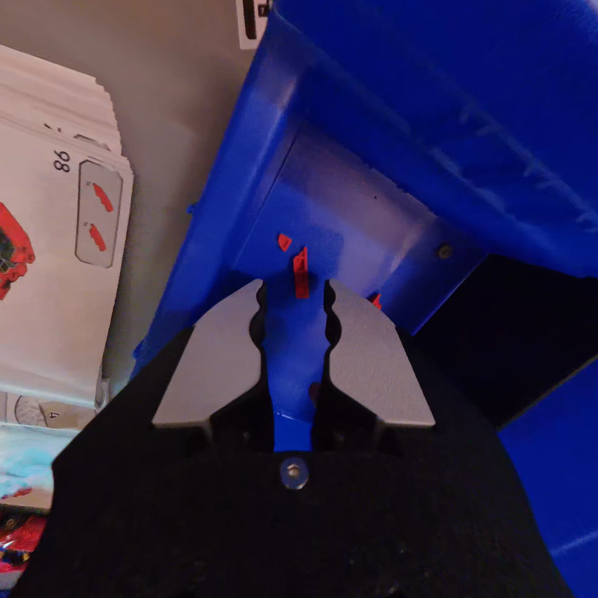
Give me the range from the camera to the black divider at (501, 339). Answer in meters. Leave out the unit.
0.12
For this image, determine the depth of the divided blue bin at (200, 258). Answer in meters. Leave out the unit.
0.10
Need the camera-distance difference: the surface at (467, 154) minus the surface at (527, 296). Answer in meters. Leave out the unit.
-0.05
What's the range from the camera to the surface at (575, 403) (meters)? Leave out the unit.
0.19
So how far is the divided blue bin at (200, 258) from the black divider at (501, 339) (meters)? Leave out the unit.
0.14
